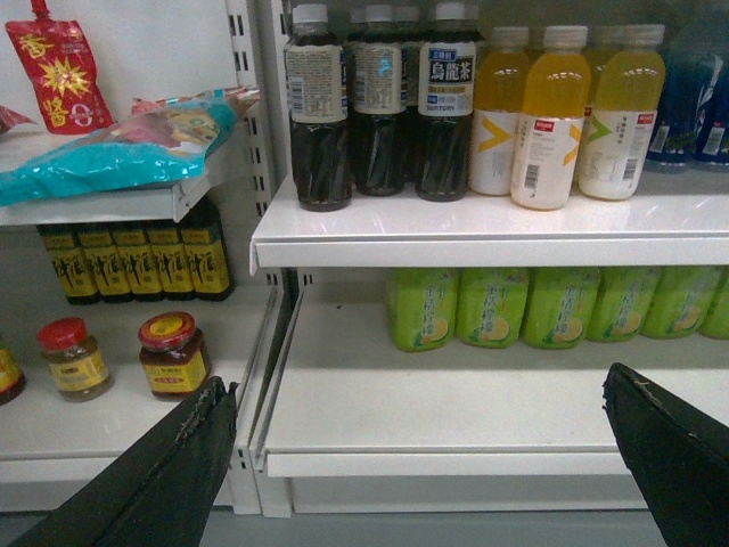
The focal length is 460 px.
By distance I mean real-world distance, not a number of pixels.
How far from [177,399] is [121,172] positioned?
35.1 cm

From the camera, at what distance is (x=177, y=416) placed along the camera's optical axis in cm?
8.3

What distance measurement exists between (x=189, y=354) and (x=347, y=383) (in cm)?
22.4

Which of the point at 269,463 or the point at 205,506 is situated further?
the point at 269,463

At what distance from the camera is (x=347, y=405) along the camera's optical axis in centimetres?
64.2

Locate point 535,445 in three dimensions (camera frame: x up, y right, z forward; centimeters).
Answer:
(-20.7, 20.8, 57.3)

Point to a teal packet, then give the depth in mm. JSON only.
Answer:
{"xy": [113, 148], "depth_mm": 435}

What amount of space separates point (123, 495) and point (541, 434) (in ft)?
1.97

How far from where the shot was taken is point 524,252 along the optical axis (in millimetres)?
479

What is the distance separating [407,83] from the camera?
547 millimetres

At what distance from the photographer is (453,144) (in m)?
0.53

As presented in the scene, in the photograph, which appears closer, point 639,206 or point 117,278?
point 639,206

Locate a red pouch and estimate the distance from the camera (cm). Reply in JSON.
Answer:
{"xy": [58, 67], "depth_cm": 66.4}

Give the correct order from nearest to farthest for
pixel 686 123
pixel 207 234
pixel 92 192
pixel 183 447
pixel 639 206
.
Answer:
pixel 183 447, pixel 92 192, pixel 639 206, pixel 686 123, pixel 207 234

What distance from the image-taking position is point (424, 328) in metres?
0.70

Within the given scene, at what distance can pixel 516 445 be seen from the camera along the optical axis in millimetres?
574

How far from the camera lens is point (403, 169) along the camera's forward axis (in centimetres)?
58.8

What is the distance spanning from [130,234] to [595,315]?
783 mm

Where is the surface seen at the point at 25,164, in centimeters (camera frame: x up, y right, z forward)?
(11.0, -32.7, 43.5)
